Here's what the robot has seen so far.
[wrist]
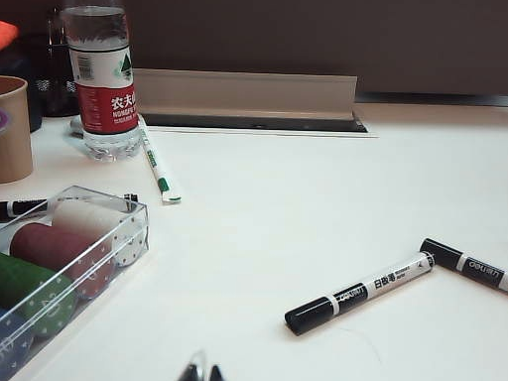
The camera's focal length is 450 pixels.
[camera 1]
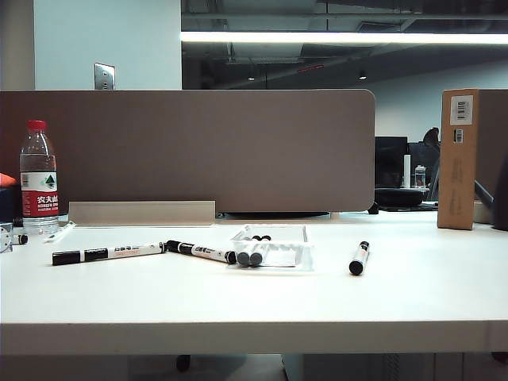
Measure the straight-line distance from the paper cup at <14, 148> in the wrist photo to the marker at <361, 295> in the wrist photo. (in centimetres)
36.6 cm

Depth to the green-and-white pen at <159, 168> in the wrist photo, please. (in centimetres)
49.7 cm

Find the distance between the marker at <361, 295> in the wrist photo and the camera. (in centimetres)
32.3 cm

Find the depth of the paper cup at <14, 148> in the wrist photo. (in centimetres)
45.6 cm

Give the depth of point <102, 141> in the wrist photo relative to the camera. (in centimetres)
50.8 cm

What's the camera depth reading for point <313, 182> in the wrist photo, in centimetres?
49.7 cm

